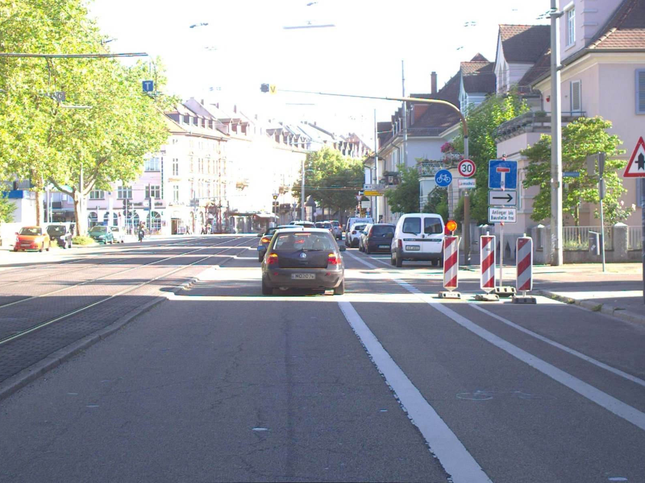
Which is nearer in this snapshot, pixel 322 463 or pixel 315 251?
pixel 322 463

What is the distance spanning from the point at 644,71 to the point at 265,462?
3952 cm

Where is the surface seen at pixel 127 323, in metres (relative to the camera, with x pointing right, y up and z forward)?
(-2.78, -1.15, 19.67)

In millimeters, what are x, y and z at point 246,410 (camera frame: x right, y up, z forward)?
(-615, -1358, 11174)

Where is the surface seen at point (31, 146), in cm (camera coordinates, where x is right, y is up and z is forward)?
(-1508, 489, 7147)

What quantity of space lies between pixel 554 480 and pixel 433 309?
52.5ft

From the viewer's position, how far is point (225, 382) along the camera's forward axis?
13137 millimetres

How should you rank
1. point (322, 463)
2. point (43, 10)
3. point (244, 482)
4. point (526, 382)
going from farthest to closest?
point (43, 10) → point (526, 382) → point (322, 463) → point (244, 482)

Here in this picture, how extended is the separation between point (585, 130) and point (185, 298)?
21.3m

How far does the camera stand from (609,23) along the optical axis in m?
48.8

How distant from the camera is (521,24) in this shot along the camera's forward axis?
7009cm

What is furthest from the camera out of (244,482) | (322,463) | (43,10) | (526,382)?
(43,10)

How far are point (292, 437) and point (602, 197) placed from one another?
35.5m

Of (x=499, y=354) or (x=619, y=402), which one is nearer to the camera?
(x=619, y=402)

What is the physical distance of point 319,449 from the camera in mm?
9211

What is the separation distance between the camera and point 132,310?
72.1ft

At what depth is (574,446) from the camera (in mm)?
9513

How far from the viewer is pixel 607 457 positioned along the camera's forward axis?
907cm

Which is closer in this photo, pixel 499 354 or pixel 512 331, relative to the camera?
pixel 499 354

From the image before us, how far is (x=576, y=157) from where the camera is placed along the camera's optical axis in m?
44.3

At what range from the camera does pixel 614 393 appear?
1272 centimetres

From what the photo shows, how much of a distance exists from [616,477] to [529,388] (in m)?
4.57

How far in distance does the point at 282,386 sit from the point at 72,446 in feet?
12.5
